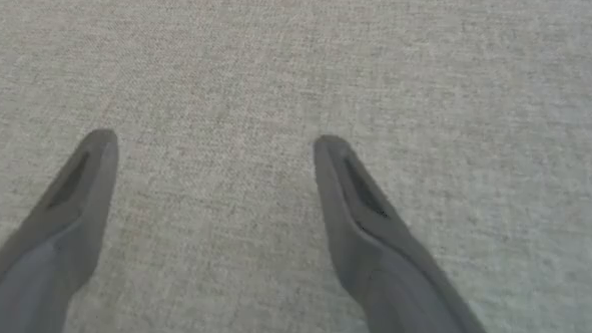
1. Guess how far point (425, 267) is from the lens. Report lengths in m.
In camera coordinates, point (425, 267) has a depth of 0.080 m.
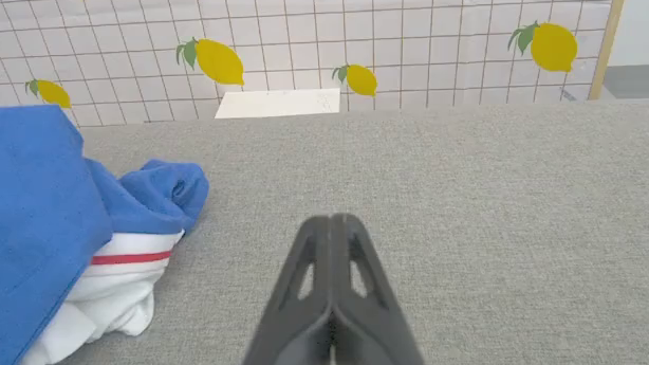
2. Guess how far point (302, 149) is from the lens. Report lengths in m.
In camera coordinates, point (302, 149) has a depth of 0.395 m.
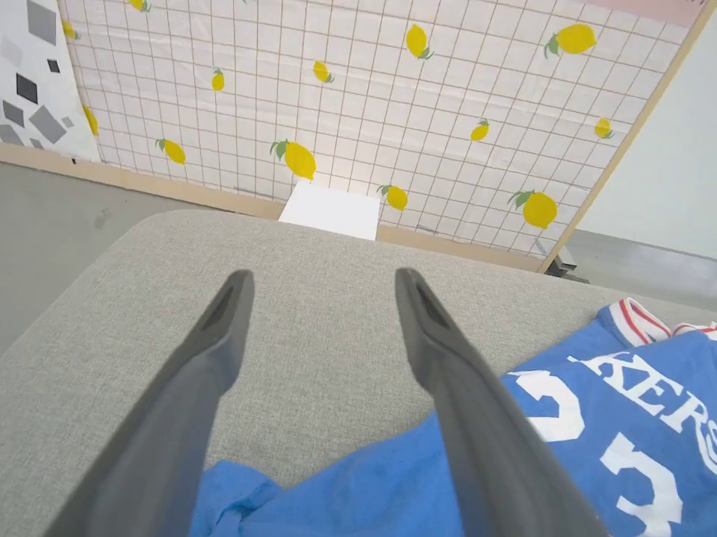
3. Guess how far the lemon-print tiled panel at (355, 98) is from the lens. Report lengths in m.
In camera coordinates, the lemon-print tiled panel at (355, 98) has a depth of 0.778 m.
